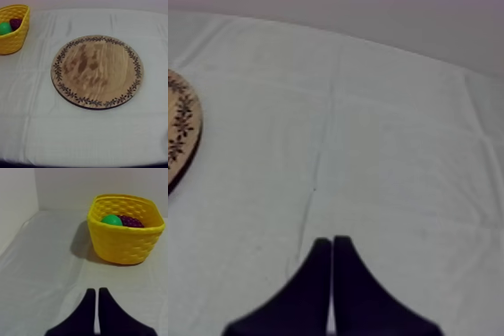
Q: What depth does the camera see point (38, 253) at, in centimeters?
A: 49.3
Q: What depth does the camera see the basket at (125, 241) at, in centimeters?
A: 37.6
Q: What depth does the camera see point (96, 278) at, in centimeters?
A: 39.6
